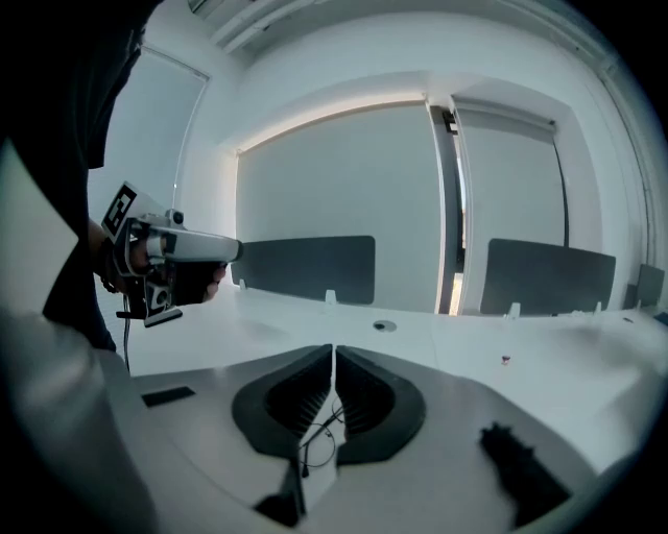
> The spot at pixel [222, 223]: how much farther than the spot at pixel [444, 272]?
0.259 m
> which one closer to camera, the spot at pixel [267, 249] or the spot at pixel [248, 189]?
the spot at pixel [267, 249]
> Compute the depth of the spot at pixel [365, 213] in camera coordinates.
0.664 m
